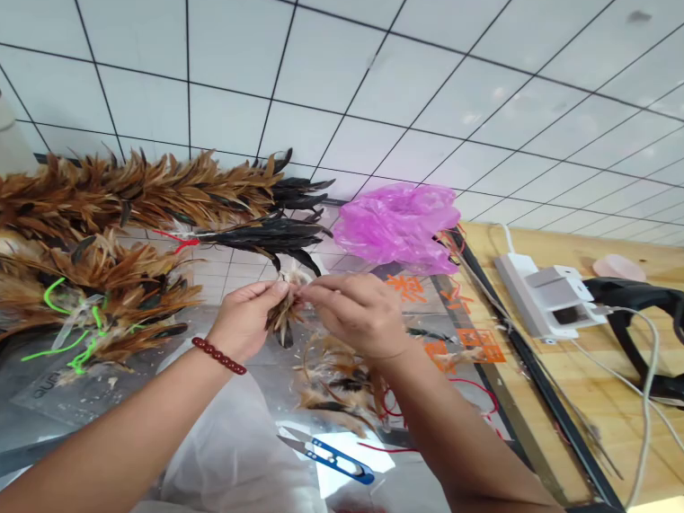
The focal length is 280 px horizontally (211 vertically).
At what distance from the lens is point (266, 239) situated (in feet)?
1.184

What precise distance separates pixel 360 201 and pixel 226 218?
223 millimetres

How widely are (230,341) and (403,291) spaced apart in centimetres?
30.4

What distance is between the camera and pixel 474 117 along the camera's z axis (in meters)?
0.482

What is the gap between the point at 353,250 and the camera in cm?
47.3

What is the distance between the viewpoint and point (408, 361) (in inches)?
10.94

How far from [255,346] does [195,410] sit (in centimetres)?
8.8

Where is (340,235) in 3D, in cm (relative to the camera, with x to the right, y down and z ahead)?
(-0.6, -4.3, 47.0)

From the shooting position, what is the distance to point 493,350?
1.519 feet

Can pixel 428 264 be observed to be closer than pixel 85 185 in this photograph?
No

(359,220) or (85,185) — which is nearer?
(85,185)

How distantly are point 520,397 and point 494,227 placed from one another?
1.567ft

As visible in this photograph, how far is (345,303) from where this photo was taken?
0.806 feet

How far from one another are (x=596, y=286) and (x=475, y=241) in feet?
0.709

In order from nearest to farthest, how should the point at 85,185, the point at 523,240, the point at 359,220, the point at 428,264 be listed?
1. the point at 85,185
2. the point at 359,220
3. the point at 428,264
4. the point at 523,240

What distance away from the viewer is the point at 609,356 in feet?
1.941

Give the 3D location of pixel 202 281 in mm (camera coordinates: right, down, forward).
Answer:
(-418, 94, 784)

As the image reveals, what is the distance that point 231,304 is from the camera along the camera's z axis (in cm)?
26.6

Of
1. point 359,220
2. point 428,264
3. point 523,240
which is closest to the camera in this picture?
point 359,220

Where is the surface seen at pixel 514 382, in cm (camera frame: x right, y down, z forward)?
(23.3, 23.5, 43.5)

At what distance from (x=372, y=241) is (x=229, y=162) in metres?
0.266

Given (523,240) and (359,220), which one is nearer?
(359,220)

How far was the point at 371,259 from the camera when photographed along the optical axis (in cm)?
47.7
